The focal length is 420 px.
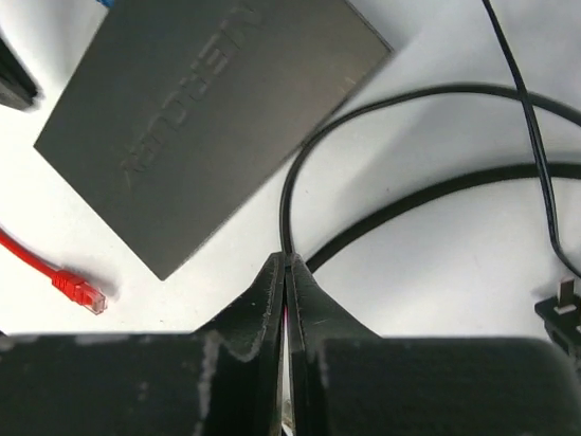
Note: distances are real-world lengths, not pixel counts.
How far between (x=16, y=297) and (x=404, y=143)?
296mm

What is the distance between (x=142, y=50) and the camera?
17.6 cm

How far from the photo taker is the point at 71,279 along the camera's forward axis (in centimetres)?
26.4

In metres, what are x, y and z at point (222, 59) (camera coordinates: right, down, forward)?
(-0.027, -0.064, 0.166)

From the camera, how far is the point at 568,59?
0.151 metres

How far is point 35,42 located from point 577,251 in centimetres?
28.4

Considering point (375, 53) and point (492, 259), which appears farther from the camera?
point (492, 259)

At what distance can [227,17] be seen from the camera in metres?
0.160

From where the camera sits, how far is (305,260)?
215mm

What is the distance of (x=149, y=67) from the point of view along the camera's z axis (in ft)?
0.582

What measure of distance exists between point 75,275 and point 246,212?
0.137m

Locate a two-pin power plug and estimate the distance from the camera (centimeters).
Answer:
(579, 322), 17.3 centimeters

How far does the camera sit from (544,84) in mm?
156

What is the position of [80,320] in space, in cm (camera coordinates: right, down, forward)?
(-14.7, 7.2, 28.8)

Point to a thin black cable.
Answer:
(288,192)

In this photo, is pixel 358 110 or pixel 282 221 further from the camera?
pixel 282 221

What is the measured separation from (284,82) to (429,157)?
70 millimetres

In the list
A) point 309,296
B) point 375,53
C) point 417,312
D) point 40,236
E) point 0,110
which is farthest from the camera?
point 40,236

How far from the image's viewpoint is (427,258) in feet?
0.635
